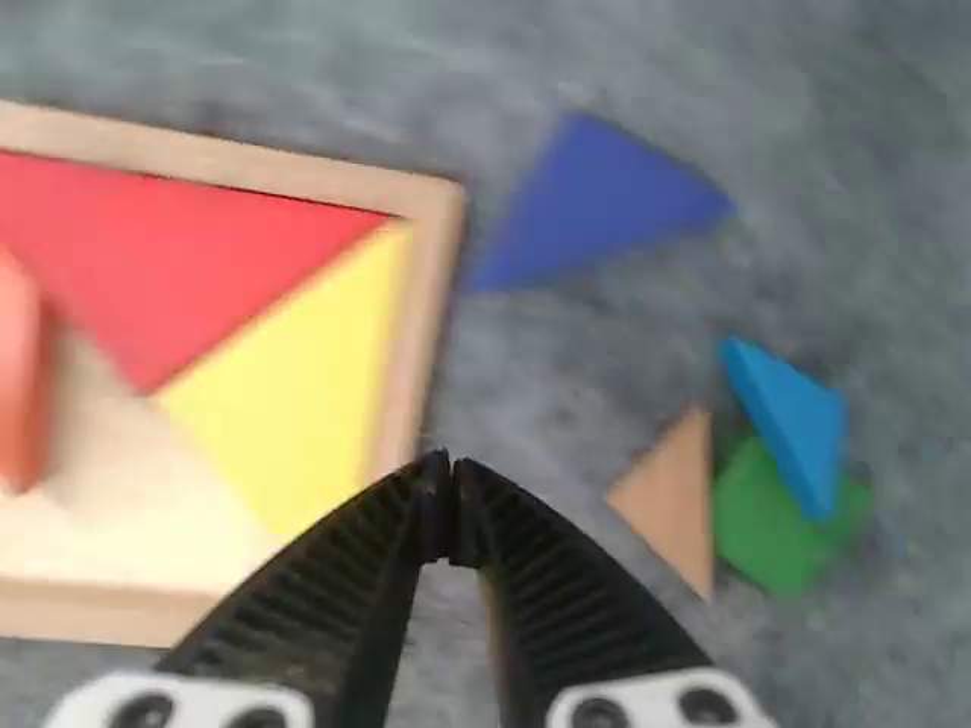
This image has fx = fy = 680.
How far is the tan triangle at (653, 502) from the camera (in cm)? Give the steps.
Real span ≈ 2.5 cm
Edge pixels: (607, 503), (710, 501)
Span in pixels = √((710 - 607)² + (503 - 501)²) = 103 px
Distance from the camera = focal length · real span / span in pixels = 680 · 2.5 / 103 = 16.5 cm
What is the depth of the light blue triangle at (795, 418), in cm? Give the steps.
Real span ≈ 2.2 cm
Edge pixels: (762, 437), (839, 395)
Span in pixels = √((839 - 762)² + (437 - 395)²) = 88 px
Distance from the camera = focal length · real span / span in pixels = 680 · 2.2 / 88 = 17.0 cm
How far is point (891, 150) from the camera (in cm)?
16.5
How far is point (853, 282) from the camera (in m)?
0.171
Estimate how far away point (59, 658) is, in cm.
17.5
